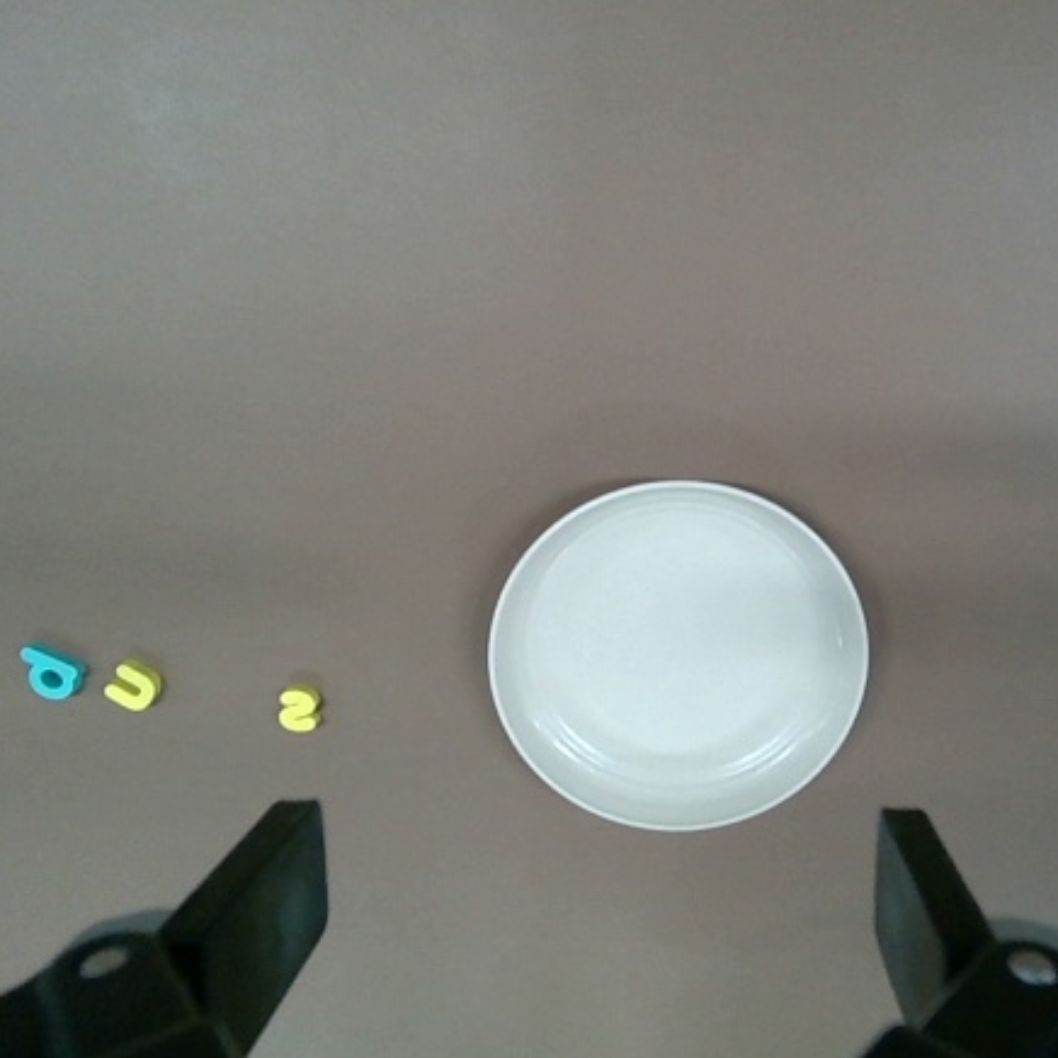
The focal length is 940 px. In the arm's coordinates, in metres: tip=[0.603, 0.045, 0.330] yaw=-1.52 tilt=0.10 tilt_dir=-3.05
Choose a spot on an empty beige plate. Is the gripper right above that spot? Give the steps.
Empty beige plate: pixel (678, 656)
Where the gripper would land: (640, 462)
Gap right in the picture ≈ 0.019 m
Gap up in the picture ≈ -0.108 m
Picture right, in the arm's axes = (cos(yaw), sin(yaw)) = (cos(-1.52), sin(-1.52)) = (0.051, -0.999)
Picture up, in the arm's axes = (-sin(yaw), cos(yaw)) = (0.999, 0.051)
Move = gap right · picture right + gap up · picture up = 0.019 · (0.051, -0.999) + (-0.108) · (0.999, 0.051) = (-0.107, -0.024) m
New position = tip + move = (0.603, 0.045) + (-0.107, -0.024) = (0.496, 0.021) m
Distance to move = √((-0.107)² + (-0.024)²) = 0.110 m
Lined up (within 0.02 m)? 0.110 ≥ 0.02, so no
